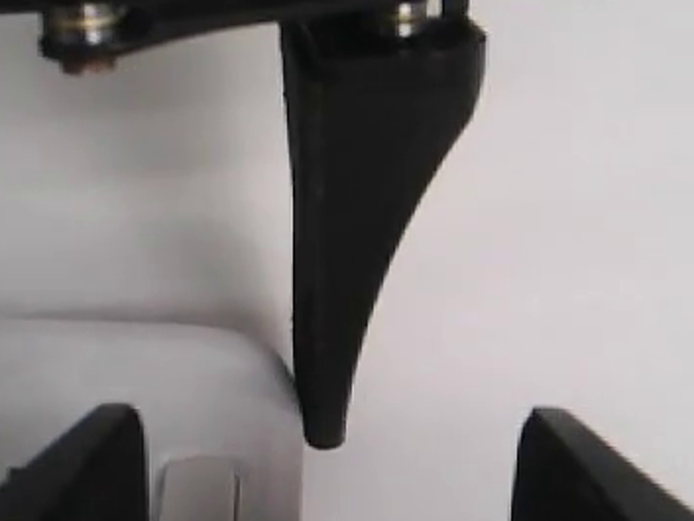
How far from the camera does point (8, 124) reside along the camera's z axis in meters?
0.20

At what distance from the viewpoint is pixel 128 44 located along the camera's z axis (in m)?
0.10

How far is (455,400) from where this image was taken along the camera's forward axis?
0.606 feet

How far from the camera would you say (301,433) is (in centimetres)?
15.4

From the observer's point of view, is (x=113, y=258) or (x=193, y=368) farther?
(x=113, y=258)

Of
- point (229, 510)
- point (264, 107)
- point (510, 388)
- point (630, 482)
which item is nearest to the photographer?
point (630, 482)

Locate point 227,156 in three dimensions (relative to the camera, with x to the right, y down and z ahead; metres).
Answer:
(-0.025, -0.022, 0.204)

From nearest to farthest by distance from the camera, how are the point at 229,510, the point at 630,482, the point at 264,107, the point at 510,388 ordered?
the point at 630,482 → the point at 229,510 → the point at 510,388 → the point at 264,107

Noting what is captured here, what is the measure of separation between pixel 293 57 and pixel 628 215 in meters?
0.11

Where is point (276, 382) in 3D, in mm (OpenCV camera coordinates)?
(-11, 20, 155)

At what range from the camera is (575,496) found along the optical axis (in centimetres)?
9.7

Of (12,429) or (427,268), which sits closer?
(12,429)

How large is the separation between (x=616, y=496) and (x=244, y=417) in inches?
2.79

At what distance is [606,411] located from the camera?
0.613 ft

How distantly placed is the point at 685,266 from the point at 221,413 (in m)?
0.11

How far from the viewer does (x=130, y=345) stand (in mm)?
154

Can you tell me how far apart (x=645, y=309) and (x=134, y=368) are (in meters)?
0.10

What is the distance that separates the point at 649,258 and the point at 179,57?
0.361 ft

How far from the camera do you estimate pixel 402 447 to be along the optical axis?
18.0cm

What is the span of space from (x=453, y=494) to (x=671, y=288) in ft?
0.21

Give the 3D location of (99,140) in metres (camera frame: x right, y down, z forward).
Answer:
(-0.052, -0.025, 0.203)

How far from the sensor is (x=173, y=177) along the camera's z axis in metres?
0.20

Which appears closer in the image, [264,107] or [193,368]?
[193,368]
